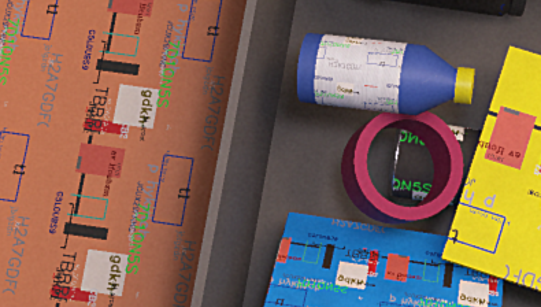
Prompt: Say the depth of the point at 259,207.
Response: ~1055 millimetres

Prompt: Quick one: depth of the bottle at 378,76?
Response: ~876 millimetres

Prompt: How much distance separates the camera from the point at 510,195?
Response: ~945 millimetres

Prompt: How distant is the point at 386,280 from the point at 100,92?
Response: ~357 millimetres

Prompt: nearer the camera? the point at 100,92 or the point at 538,192
Response: The point at 538,192

Prompt: Compute the depth of the point at 230,187 in camera coordinates.
Response: ~879 millimetres

Prompt: How far does the camera sit from the point at 386,280?
Response: ~949 millimetres

Prompt: What is the distance between the camera and the point at 386,213?
Response: ~904 millimetres

